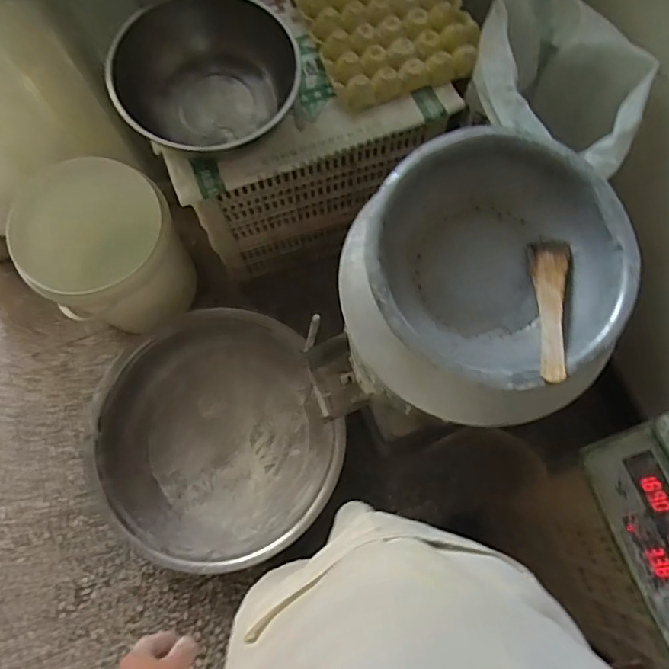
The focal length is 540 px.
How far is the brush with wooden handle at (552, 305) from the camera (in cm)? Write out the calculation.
Endpoints: (549, 242), (549, 383)
Real size ≈ 16.4 cm
Size in the image = 383 - 242 = 141 px
Distance from the camera = focal length × real size / size in the image = 540 × 16.4 / 141 = 62.8 cm
